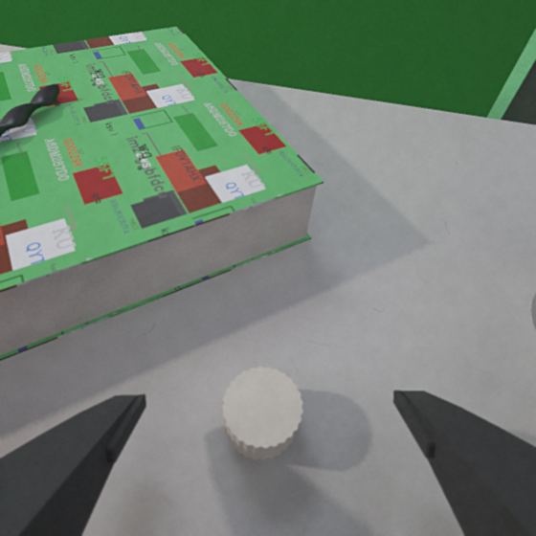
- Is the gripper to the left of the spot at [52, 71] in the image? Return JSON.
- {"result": false}
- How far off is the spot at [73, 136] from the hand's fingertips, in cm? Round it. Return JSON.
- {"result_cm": 13}
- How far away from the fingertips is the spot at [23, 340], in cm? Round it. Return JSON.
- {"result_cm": 9}
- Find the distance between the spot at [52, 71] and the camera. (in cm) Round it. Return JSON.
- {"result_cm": 19}
